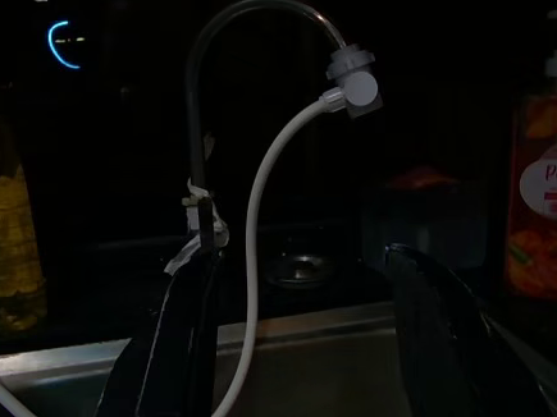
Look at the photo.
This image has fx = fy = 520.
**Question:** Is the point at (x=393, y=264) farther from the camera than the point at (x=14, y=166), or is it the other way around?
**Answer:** The point at (x=14, y=166)

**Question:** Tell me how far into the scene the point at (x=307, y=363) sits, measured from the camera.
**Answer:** 51.3 cm

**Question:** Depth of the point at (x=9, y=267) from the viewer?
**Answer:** 48.8 cm

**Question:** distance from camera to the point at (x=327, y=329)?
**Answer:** 52.0 cm

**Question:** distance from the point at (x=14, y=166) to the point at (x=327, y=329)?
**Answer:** 33.6 cm

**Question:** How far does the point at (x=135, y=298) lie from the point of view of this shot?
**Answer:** 53.9 cm

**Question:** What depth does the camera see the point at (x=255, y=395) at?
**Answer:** 50.6 cm

